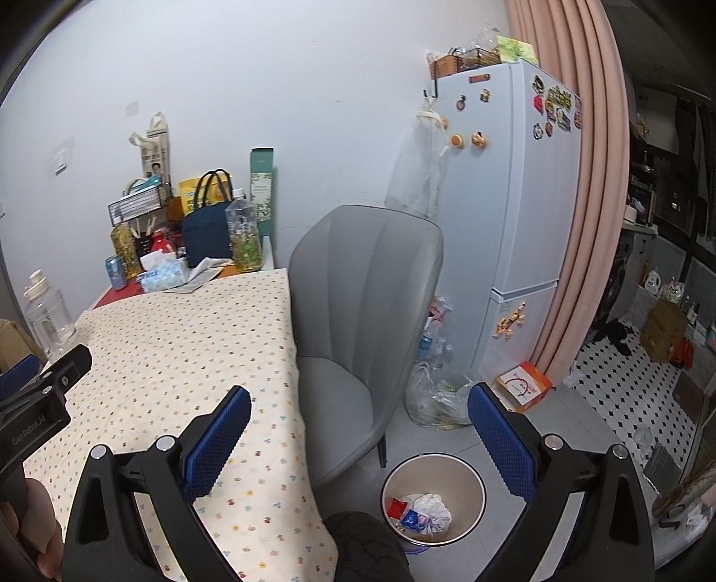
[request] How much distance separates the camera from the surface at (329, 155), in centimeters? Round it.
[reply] 102cm
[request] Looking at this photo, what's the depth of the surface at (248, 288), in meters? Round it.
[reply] 0.64m
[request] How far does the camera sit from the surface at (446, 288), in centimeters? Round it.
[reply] 123cm
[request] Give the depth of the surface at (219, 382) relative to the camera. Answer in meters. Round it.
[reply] 0.38m
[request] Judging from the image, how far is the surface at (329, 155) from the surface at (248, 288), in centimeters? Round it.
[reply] 72cm
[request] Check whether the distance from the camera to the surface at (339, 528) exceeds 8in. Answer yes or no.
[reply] yes
